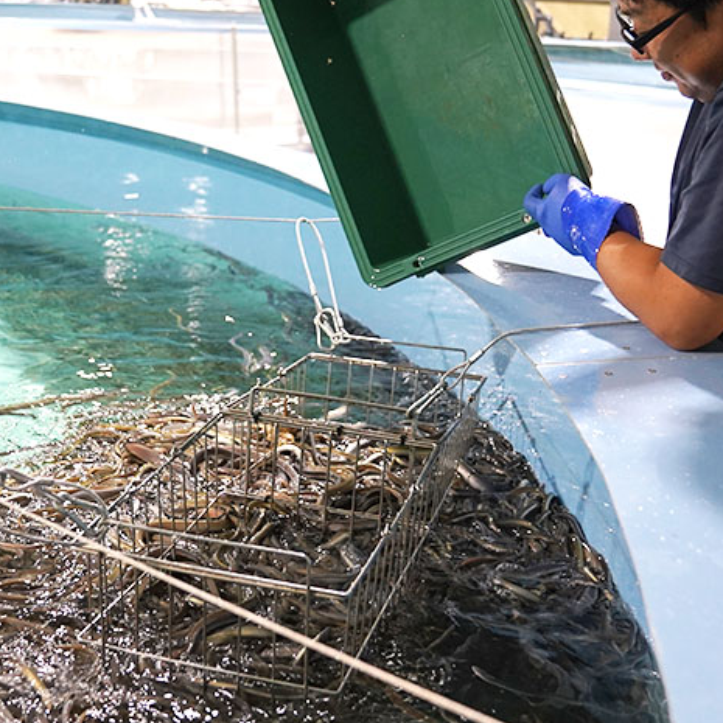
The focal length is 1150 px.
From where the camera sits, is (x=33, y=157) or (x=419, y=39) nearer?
(x=419, y=39)

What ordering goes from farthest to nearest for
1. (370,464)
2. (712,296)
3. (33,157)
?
(33,157)
(370,464)
(712,296)

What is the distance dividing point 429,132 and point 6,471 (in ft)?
4.09

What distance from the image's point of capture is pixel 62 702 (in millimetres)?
1776

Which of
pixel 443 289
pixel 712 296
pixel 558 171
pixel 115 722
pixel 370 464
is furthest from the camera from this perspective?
pixel 443 289

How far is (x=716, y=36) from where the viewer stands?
1480 mm

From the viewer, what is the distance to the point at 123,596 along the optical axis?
72.5 inches

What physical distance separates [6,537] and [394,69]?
4.11ft

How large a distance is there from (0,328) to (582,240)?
100 inches

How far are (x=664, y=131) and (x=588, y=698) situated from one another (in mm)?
3105

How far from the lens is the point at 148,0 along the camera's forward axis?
14888 millimetres

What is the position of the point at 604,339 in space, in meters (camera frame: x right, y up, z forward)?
(0.37, 0.03, 1.75)

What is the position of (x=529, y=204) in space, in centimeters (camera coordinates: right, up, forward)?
(28, 26, 189)

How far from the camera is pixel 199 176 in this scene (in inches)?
246

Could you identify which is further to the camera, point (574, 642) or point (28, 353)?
point (28, 353)

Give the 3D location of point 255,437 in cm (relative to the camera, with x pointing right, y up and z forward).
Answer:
(-23, -17, 253)

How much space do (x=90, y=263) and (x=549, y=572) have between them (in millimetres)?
2955

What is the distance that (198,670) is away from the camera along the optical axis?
1.79 metres

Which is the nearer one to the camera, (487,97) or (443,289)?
(487,97)

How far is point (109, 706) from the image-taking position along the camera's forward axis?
5.81 feet

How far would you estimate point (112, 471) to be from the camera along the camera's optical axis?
2581 millimetres

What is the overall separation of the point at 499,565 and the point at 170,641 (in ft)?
2.22

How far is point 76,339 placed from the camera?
370 centimetres
